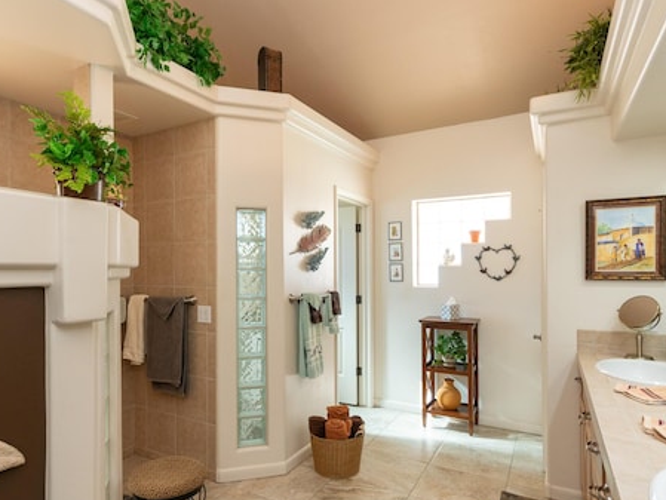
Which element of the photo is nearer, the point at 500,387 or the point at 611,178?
the point at 611,178

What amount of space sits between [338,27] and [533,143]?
1876 millimetres

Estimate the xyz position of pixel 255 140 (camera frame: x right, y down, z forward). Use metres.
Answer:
(-0.54, -0.75, 2.90)

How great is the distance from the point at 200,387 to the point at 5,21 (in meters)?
2.23

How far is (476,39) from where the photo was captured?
3248mm

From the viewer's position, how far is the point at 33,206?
50.3 inches

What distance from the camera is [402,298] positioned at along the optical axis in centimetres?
424

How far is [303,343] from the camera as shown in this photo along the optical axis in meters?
3.04

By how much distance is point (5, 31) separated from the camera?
1.67 metres

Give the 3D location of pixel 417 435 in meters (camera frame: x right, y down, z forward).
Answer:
(0.71, 1.58, 3.64)

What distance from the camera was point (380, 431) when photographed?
147 inches

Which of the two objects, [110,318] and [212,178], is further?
[212,178]

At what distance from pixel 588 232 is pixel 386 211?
1918mm

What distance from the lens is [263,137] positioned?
2923mm

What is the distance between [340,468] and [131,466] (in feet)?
4.95

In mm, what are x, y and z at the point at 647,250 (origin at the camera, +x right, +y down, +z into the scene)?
(1776, 7, 2622)

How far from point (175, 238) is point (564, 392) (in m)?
2.71

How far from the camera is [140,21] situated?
2.14 m

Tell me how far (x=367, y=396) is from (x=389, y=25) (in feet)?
10.9

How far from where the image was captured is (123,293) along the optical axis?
3.04 metres

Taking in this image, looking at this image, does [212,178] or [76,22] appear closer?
[76,22]

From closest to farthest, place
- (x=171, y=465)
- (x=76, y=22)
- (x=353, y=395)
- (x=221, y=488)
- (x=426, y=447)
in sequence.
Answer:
1. (x=76, y=22)
2. (x=171, y=465)
3. (x=221, y=488)
4. (x=426, y=447)
5. (x=353, y=395)

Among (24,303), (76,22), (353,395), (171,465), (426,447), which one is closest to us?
(24,303)
